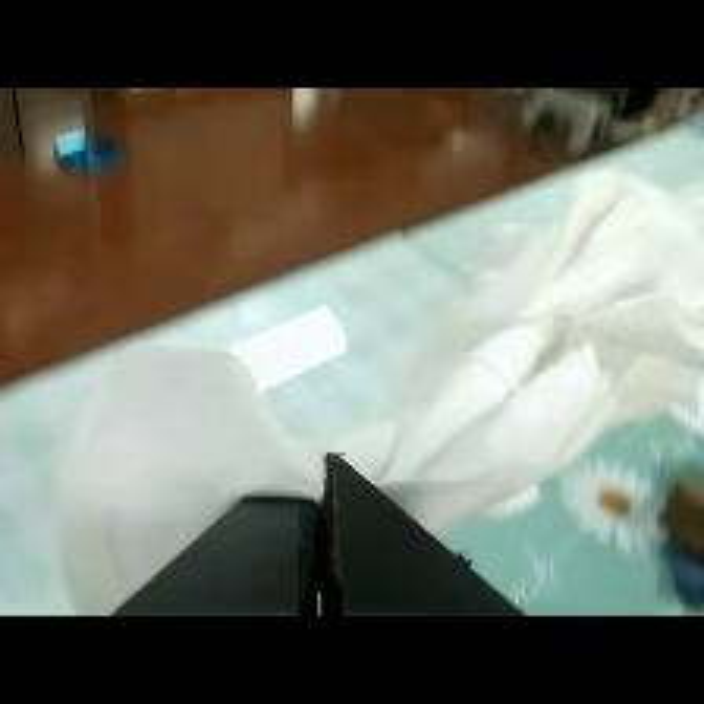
The surface at (664, 139) vs the surface at (350, 319): is the first one nearer the camera? Return a boolean. False
please estimate depth for the surface at (381, 385)
Tell me briefly. Its depth is about 0.90 m.
How far from the surface at (664, 139) is the surface at (617, 168)? Tell me briefly. ~0.23 m
If you stretched a string from the surface at (564, 196) straight to the surface at (381, 385), how long would it be? Tell me briefly. 0.65 m
Distance of the surface at (617, 168) from the lens? Tell me briefly. It's about 1.42 m away.
Let me know the depth of the surface at (526, 523). Tell me briefly. Its depth is about 0.78 m.
How far is the surface at (526, 523) away from the surface at (350, 319)? Tell me briefly. Best guess: 0.35 m.
